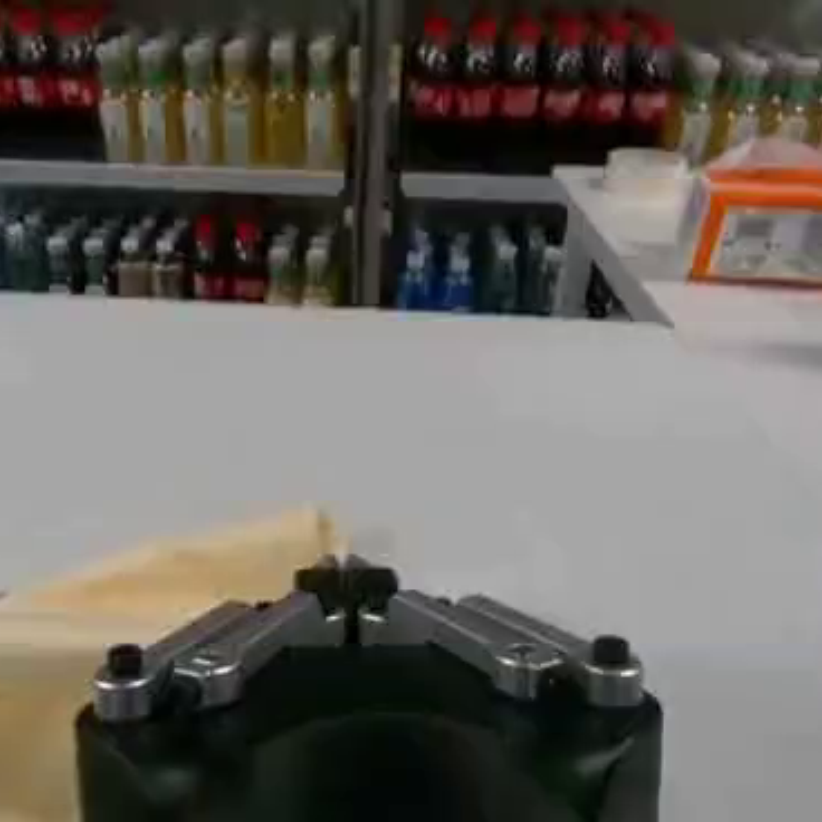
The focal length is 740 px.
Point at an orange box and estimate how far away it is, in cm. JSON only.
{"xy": [780, 226], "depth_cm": 65.5}
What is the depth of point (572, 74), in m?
1.196
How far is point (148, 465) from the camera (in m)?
0.426
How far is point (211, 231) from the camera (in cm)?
138.9
